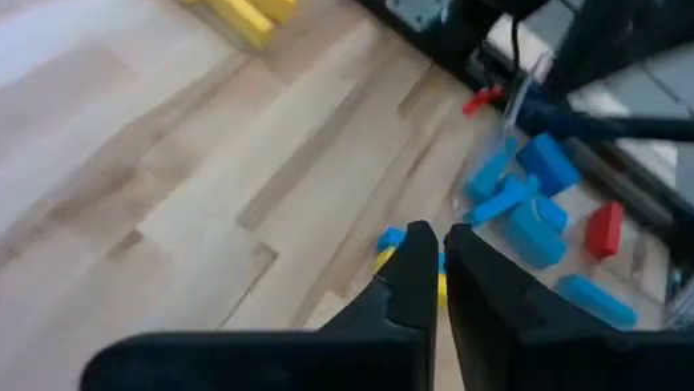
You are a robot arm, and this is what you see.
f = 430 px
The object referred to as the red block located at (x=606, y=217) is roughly 59 millimeters long.
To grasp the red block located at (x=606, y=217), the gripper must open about 34 millimeters.
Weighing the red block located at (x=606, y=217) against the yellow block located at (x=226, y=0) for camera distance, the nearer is the yellow block.
